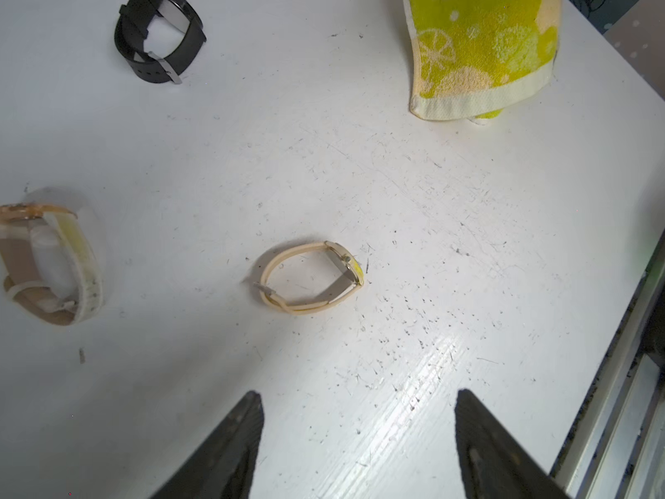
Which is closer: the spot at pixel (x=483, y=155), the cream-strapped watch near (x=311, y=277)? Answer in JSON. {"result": "cream-strapped watch near (x=311, y=277)"}
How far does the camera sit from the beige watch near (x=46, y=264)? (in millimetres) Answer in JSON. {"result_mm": 187}
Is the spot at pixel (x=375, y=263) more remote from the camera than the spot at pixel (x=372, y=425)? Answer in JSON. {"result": true}
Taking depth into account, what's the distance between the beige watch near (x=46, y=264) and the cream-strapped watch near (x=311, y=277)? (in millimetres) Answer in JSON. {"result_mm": 161}
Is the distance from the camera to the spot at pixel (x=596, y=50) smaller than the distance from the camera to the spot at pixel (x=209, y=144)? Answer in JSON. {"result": false}
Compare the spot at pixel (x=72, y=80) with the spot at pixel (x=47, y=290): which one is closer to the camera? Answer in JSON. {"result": "spot at pixel (x=47, y=290)"}
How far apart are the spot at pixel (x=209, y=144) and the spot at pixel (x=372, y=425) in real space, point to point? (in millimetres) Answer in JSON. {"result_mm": 233}
